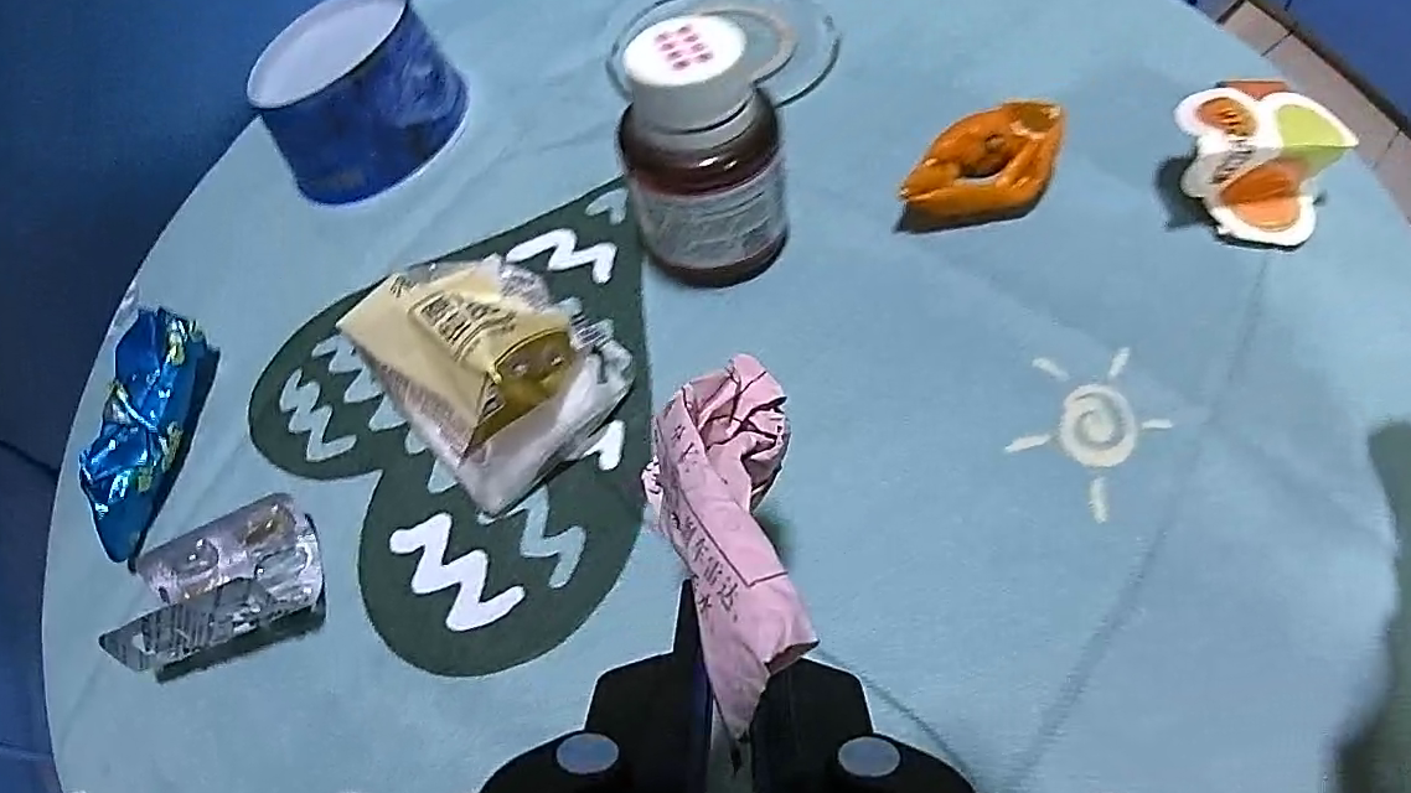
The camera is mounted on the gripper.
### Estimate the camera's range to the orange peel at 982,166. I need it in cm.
22.1 cm

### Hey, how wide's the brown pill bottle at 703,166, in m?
0.041 m

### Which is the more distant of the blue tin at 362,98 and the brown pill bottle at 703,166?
The blue tin

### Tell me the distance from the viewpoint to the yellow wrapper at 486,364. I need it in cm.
17.9 cm

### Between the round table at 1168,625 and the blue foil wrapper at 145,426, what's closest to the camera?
The round table

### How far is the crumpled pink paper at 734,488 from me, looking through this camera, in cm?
11.1 cm

